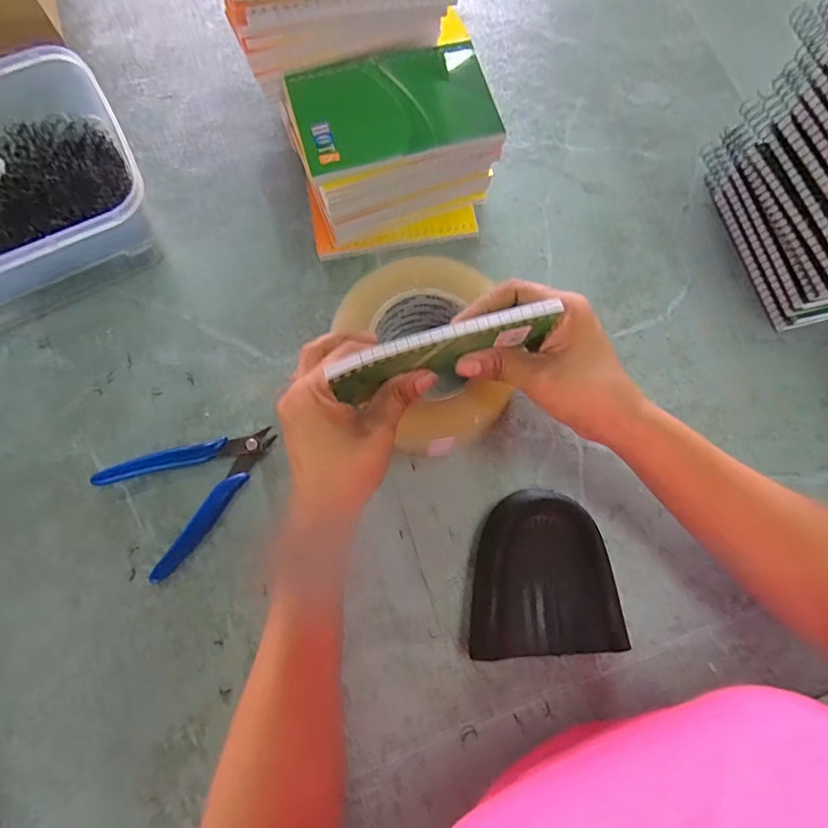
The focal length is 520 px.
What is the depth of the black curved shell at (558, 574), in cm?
35.1
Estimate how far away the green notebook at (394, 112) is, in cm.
34.3
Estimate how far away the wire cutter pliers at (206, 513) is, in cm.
36.5
